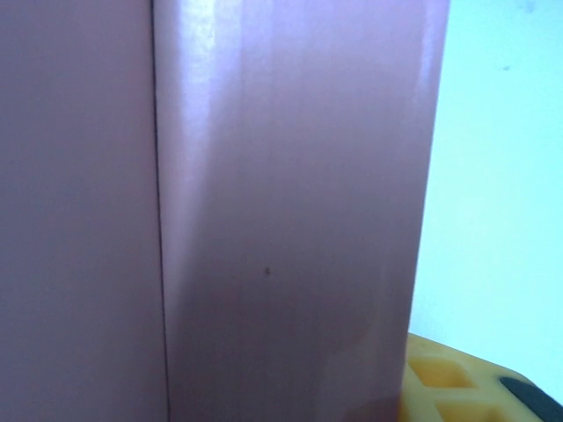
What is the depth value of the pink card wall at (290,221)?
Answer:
About 47 mm.
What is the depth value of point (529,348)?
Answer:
About 164 mm.
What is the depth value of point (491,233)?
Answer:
About 185 mm.
